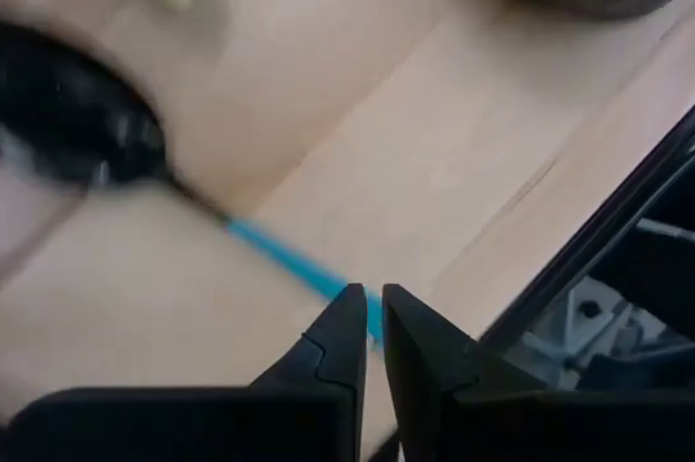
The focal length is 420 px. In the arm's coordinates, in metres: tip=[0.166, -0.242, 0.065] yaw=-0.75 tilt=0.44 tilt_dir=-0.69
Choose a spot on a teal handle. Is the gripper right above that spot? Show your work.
Teal handle: pixel (321, 280)
Where the gripper would land: (292, 230)
Offset right in the picture ≈ 0.013 m
Offset up in the picture ≈ -0.025 m
Picture right, in the arm's axes = (cos(yaw), sin(yaw)) = (cos(-0.75), sin(-0.75)) = (0.732, -0.682)
Picture up, in the arm's axes = (-sin(yaw), cos(yaw)) = (0.682, 0.732)
Move = offset right × picture right + offset up × picture up = 0.013 × (0.732, -0.682) + (-0.025) × (0.682, 0.732) = (-0.008, -0.027) m
New position = tip + move = (0.166, -0.242) + (-0.008, -0.027) = (0.158, -0.269) m
Length of the move = √((-0.008)² + (-0.027)²) = 0.028 m
Lined up (within 0.02 m)? 0.028 ≥ 0.02, so no
